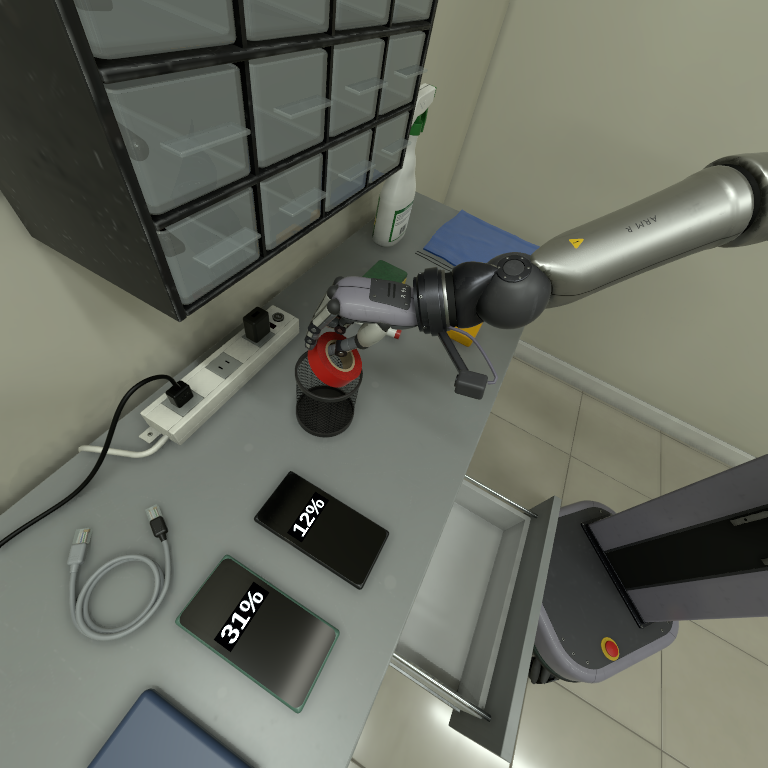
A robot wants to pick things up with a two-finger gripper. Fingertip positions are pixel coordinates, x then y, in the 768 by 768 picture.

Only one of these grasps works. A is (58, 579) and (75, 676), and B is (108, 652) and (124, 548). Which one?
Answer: B

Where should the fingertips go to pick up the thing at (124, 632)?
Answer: [[118, 551], [138, 640]]

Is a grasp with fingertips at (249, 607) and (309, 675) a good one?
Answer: No

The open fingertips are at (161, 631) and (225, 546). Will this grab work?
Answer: No

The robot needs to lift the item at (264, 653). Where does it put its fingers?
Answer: [[250, 692], [302, 595]]

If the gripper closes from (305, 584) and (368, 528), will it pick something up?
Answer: No

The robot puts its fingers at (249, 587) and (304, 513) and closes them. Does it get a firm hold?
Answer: No

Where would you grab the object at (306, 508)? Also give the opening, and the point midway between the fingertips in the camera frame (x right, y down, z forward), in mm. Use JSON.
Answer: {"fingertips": [[299, 565], [343, 495]], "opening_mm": 90, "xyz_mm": [-71, 169, 410]}

